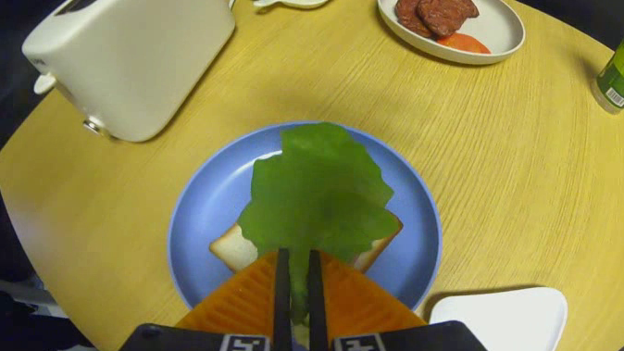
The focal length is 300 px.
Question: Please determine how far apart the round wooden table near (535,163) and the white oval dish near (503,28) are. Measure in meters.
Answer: roughly 0.230 meters

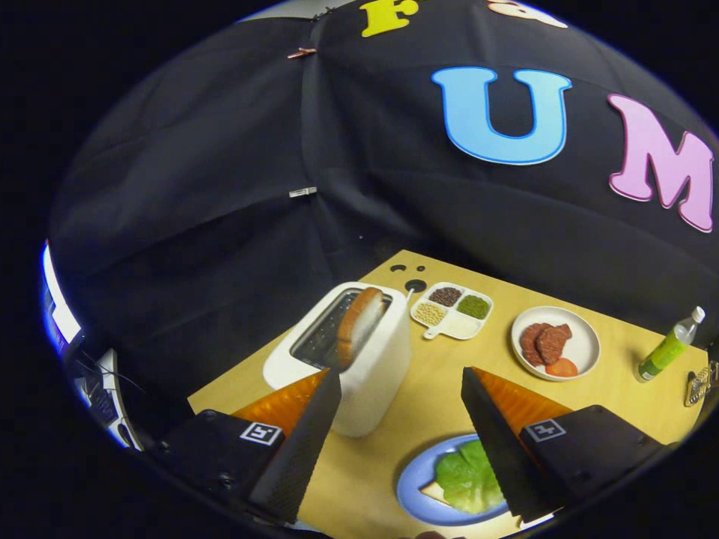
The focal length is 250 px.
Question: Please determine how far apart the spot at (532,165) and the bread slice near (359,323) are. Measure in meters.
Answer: roughly 0.519 meters

